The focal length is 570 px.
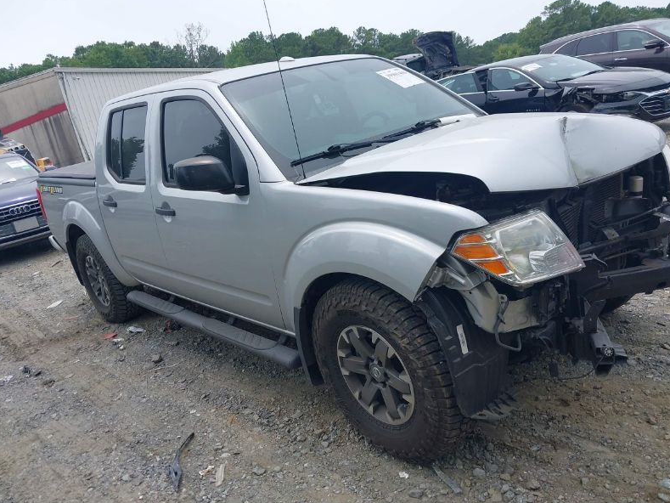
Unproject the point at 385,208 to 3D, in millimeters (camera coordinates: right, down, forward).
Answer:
(219, -185, 2448)

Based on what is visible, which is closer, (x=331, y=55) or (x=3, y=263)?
(x=331, y=55)

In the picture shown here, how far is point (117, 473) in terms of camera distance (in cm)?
308

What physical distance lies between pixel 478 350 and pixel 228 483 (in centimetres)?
146

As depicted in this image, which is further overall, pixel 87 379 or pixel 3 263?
pixel 3 263

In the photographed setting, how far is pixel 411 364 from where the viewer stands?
246 cm

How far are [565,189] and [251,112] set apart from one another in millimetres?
1742

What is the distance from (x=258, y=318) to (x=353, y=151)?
114 cm

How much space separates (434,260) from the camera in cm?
225

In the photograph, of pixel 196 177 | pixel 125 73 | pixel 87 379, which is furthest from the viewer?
pixel 125 73

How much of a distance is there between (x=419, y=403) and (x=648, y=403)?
1312 millimetres

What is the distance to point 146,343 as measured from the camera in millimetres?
4802

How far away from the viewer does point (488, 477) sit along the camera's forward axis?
262cm

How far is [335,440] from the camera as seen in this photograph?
307 centimetres

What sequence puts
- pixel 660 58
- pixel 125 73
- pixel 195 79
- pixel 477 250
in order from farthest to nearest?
pixel 125 73
pixel 660 58
pixel 195 79
pixel 477 250

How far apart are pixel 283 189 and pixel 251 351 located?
1029 mm

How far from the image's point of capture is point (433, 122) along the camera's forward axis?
3.48 metres

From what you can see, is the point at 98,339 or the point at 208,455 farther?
the point at 98,339

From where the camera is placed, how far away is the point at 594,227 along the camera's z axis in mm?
2759

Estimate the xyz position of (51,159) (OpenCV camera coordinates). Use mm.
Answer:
(-9937, -3228, 19730)

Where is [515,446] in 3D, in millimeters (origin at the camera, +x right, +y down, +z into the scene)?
(883, 951, 2785)

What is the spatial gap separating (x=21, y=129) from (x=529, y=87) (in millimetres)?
17692

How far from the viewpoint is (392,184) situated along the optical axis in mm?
2817
